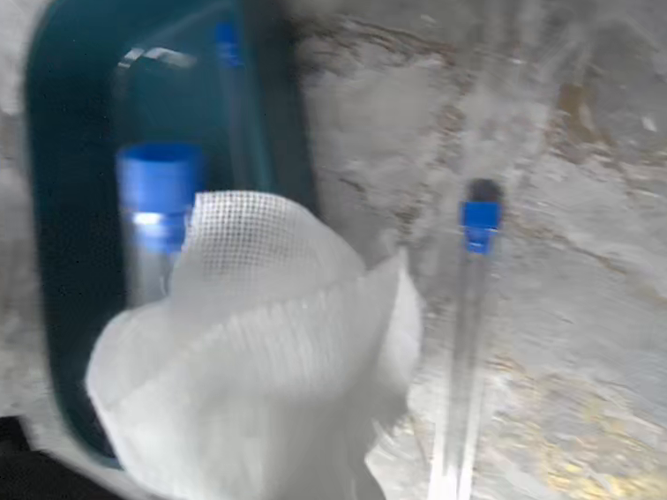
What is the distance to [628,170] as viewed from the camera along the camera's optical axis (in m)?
0.245

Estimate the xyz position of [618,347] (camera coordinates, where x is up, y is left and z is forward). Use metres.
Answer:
(-0.035, -0.109, 0.249)

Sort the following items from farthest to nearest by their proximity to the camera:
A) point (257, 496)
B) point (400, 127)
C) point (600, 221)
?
1. point (400, 127)
2. point (600, 221)
3. point (257, 496)

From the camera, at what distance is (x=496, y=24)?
265mm

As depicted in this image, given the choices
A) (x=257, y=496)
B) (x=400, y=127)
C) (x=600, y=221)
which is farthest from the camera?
(x=400, y=127)

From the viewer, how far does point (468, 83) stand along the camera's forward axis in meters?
0.271

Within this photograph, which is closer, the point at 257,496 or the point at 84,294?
the point at 257,496

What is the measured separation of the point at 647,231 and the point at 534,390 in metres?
0.074

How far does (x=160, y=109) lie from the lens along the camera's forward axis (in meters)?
0.353

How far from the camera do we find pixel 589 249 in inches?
9.92

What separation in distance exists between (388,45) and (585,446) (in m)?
0.184

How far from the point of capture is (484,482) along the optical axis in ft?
0.899

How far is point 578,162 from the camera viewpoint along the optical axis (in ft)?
0.828

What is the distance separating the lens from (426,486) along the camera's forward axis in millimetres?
286

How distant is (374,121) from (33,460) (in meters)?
0.202

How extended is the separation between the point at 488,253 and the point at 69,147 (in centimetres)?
24.2

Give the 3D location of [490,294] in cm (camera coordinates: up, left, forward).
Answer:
(-1.7, -6.6, 27.0)

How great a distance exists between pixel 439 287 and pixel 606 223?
0.236ft

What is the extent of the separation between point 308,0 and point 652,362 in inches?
8.64

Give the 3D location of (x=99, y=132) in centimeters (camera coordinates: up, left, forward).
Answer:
(6.9, 14.8, 35.3)

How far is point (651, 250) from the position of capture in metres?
0.242
